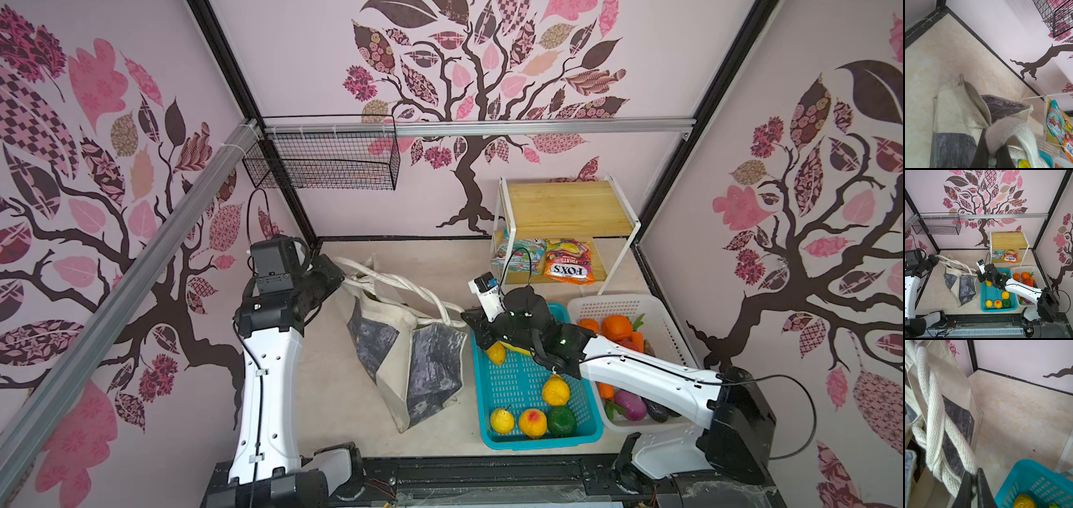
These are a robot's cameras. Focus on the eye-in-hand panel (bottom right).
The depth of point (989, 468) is 311 millimeters.
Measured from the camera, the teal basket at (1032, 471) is 216 millimeters away.
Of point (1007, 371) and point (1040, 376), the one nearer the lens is point (1040, 376).
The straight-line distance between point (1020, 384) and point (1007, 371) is 140 millimeters.
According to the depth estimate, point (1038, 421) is 390 millimeters from the camera.
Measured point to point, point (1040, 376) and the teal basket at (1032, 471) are 456 millimeters apart.
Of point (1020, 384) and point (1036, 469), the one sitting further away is point (1020, 384).
